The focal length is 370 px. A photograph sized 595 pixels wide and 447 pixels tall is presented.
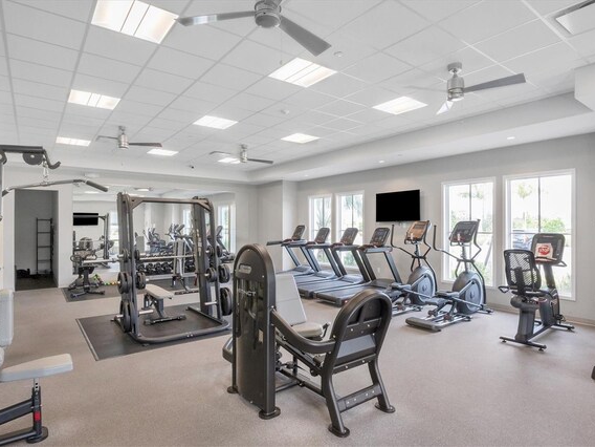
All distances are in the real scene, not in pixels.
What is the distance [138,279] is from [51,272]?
7361 mm

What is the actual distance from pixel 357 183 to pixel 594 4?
649 cm

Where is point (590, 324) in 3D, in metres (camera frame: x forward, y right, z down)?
(5.32, 4.18, 1.44)

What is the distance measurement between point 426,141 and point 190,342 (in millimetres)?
4849

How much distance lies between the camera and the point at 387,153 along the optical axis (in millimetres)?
7031

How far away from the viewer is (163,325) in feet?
17.5

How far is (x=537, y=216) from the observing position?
6.01 meters

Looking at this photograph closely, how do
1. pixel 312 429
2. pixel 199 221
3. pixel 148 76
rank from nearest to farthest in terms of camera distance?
pixel 312 429, pixel 148 76, pixel 199 221

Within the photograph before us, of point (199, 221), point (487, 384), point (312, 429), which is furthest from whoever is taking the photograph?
point (199, 221)

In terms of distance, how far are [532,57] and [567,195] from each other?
9.72 ft

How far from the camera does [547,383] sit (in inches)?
130

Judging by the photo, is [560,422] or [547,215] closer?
[560,422]

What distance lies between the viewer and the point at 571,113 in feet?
15.1

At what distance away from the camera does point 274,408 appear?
274cm

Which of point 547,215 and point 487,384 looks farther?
point 547,215

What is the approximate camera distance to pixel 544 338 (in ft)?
15.3

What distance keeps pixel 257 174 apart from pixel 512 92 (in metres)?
7.28

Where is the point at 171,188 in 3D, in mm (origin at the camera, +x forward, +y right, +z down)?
(10993, -3726, -1037)

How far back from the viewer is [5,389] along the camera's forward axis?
3200 mm

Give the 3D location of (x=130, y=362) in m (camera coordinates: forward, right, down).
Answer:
(3.86, -1.73, 1.44)

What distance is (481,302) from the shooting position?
19.7 feet

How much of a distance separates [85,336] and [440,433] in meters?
4.34
